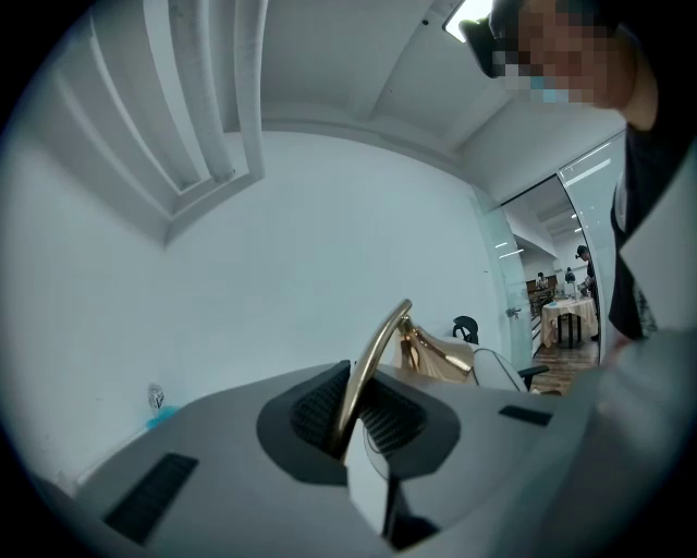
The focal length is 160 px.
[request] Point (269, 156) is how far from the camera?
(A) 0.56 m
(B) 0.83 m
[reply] B
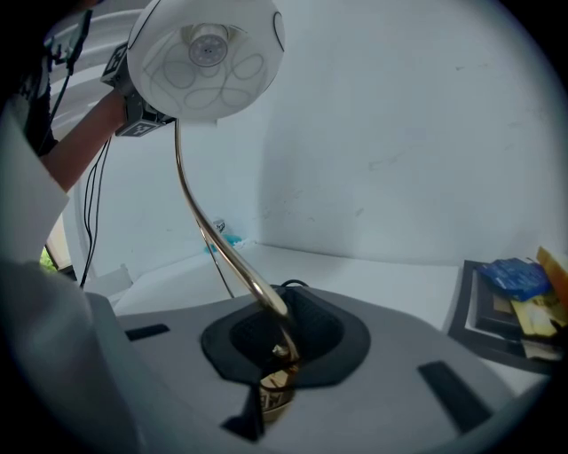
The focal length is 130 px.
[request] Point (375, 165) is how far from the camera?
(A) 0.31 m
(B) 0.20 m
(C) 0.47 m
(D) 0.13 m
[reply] B
